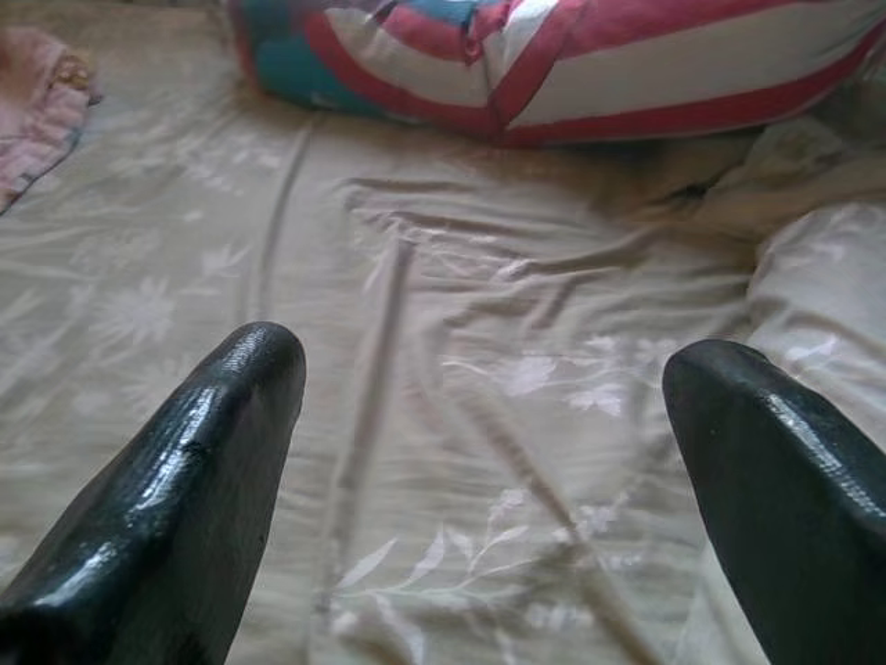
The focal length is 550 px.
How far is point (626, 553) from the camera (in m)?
0.383
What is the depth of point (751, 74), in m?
0.567
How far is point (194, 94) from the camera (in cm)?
88.7
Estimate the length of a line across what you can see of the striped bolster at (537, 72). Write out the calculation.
Physical size: about 79.6 cm
Endpoints: (248, 72), (854, 72)
Size in the image = 854 - 248 = 606 px
